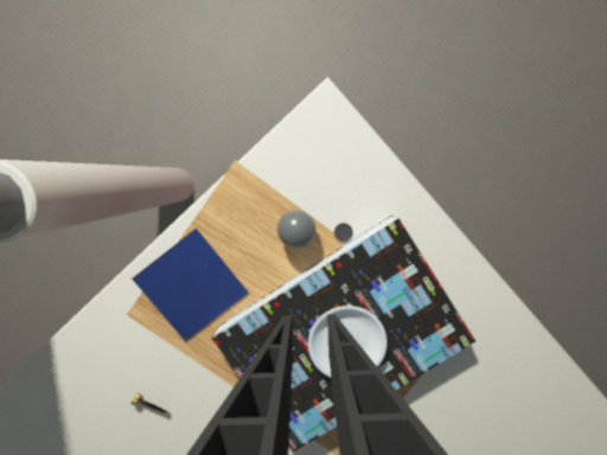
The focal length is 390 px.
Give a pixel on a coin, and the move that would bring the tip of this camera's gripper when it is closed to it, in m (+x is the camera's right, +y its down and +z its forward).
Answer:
[343, 231], offset (0.043, -0.033, 0.311)

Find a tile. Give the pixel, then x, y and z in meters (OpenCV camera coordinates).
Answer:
(190,284), at (-0.131, 0.067, 0.452)

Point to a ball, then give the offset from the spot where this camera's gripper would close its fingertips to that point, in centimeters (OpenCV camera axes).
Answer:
(296, 229), offset (-0.9, -3.6, 26.9)

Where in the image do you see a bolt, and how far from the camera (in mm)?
[146,403], 465 mm

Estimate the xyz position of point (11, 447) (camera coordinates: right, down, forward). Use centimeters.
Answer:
(-36.1, 27.1, 48.1)

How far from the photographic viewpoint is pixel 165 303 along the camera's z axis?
1.491 ft

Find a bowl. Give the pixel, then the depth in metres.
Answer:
[358, 326], 0.426 metres

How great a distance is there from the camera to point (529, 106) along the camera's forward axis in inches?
40.77

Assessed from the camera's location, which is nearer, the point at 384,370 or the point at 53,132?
the point at 384,370

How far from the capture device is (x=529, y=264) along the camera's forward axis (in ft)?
3.592

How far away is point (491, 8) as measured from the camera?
3.286ft

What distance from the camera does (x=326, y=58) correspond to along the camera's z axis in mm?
1014

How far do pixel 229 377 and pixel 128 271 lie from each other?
0.173 m

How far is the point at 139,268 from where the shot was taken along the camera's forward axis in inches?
17.80

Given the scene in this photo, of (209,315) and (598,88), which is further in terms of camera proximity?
(598,88)

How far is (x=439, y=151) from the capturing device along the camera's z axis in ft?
3.443

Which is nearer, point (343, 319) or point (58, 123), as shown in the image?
point (343, 319)

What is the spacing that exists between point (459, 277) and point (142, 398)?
407mm

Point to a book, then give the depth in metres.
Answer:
[370, 286], 0.424 metres

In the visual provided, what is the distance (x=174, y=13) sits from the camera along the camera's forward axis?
99.6 cm

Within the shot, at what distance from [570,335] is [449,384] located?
2.912 feet

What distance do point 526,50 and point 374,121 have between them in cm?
43.4

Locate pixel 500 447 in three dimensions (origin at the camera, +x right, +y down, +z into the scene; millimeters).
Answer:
(247, 275, 488)
